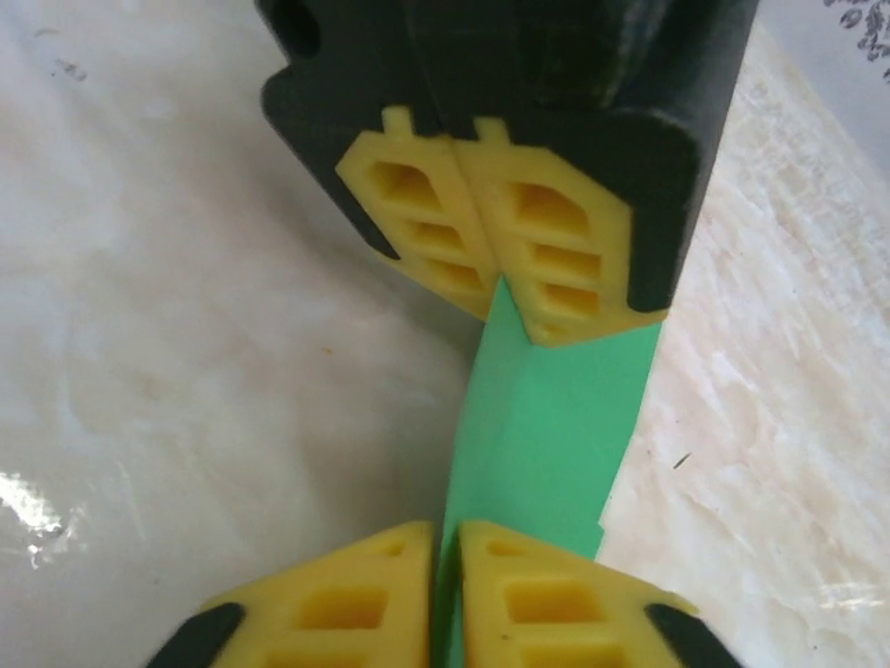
How far do the arm's fingertips sit from the green paper at (x=570, y=414) (m)? Number only. 0.045
